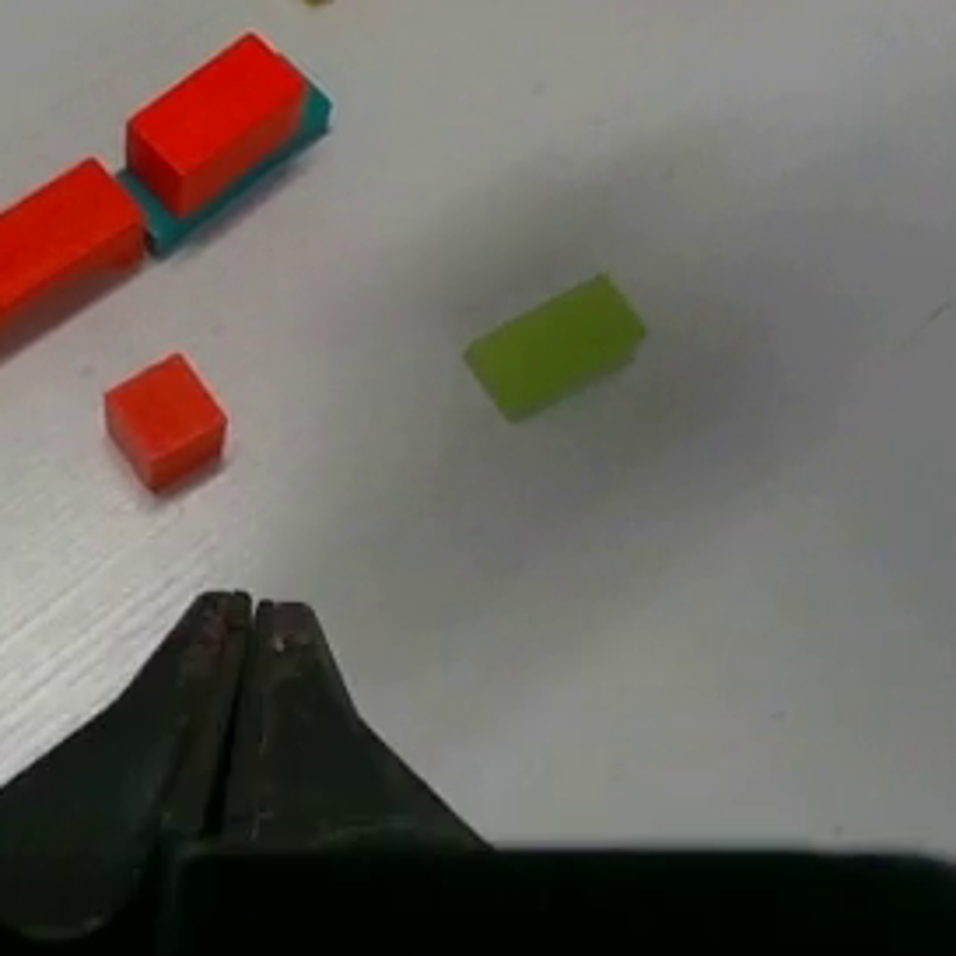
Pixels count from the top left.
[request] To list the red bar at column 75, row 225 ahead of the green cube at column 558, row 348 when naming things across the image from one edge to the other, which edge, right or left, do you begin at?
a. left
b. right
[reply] a. left
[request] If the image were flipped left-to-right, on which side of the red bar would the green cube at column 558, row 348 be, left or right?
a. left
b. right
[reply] a. left
